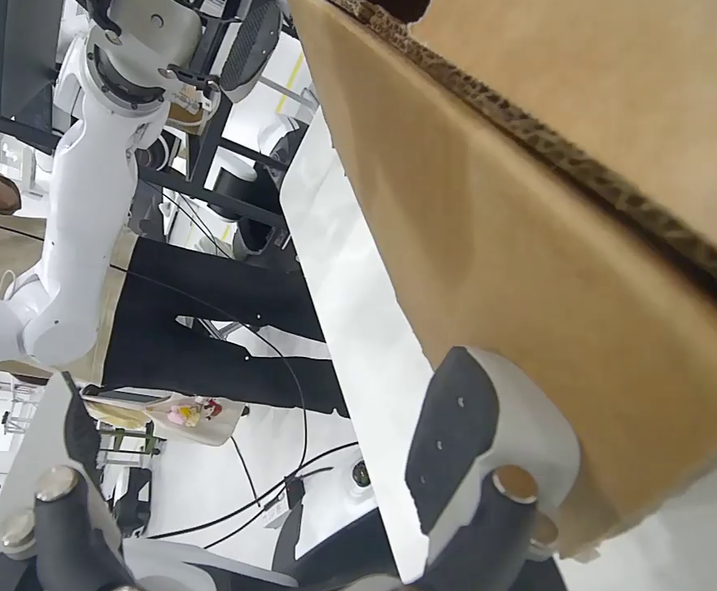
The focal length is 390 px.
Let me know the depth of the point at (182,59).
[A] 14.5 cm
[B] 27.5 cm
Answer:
[B]
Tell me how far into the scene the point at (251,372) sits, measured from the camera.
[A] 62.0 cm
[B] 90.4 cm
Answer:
[B]
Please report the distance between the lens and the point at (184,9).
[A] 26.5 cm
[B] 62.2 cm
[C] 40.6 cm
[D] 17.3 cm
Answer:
[A]
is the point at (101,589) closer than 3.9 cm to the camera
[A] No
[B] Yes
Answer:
[A]
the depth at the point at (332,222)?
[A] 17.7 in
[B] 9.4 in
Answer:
[A]
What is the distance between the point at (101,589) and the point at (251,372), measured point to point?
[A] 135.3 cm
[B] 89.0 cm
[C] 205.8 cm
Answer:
[B]
